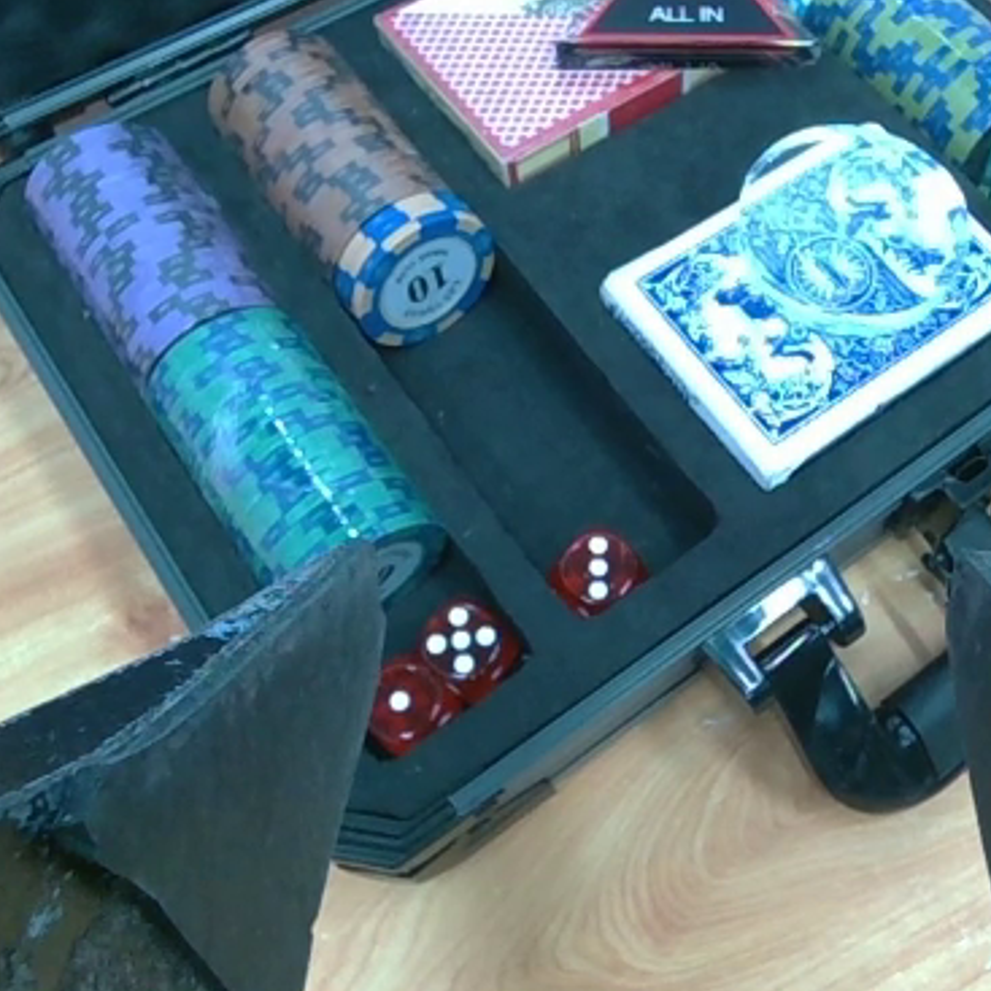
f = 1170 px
Input: Estimate how far from the lens the blue card deck is. Tell me briefly.
Output: 11.2 inches, roughly.
Input: Edge to edge, how wide is the blue card deck? Tell me briefly.
Output: Close to 2.5 inches.
Input: Depth estimate for the case handle located at [878, 749], please. Tell me briefly.
Output: 10.8 inches, roughly.
